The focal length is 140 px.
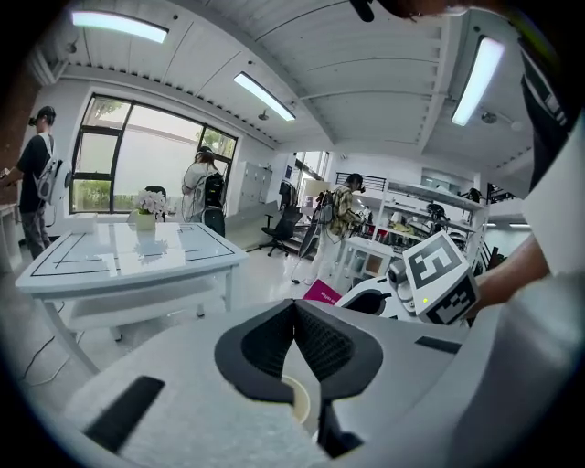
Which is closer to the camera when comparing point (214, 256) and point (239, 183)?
point (214, 256)

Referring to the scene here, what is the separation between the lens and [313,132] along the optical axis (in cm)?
294.2

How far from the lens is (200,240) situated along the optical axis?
57.1 cm

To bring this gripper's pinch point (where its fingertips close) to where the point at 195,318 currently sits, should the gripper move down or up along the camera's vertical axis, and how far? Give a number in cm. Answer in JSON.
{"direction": "down", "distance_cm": 67.4}

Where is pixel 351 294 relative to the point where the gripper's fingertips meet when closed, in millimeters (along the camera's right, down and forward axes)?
(85, 48, 85)

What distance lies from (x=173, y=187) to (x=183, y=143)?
101.1 centimetres

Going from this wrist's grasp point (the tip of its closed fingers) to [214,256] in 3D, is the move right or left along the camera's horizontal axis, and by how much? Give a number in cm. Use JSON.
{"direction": "left", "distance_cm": 29.6}

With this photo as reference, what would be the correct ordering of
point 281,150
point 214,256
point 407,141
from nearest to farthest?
1. point 214,256
2. point 407,141
3. point 281,150

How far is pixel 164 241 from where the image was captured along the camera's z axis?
454mm

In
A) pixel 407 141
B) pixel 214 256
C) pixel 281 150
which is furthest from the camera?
pixel 281 150

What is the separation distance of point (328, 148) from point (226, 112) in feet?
8.422

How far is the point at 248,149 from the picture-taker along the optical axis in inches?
130.85

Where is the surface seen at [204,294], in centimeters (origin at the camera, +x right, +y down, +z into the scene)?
(-38.2, 28.2, 51.1)

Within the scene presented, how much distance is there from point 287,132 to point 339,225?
3016mm

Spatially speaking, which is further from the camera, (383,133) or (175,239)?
(383,133)

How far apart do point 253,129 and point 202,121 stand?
4.273ft

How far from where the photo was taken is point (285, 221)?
113.73 inches

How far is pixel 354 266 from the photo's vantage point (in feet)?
8.631

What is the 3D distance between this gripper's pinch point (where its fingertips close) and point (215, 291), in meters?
0.615

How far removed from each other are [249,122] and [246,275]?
137.87 inches

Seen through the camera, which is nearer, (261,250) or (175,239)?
(175,239)

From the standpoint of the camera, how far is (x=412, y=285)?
115 mm

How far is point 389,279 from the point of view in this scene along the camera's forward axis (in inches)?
6.28

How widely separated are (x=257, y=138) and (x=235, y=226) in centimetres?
246.8

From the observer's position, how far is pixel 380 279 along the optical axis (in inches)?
7.32

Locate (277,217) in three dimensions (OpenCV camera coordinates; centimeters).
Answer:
(-43.3, -38.5, 402.4)

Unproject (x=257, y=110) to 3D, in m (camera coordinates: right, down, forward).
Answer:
(-0.732, -2.529, 2.324)
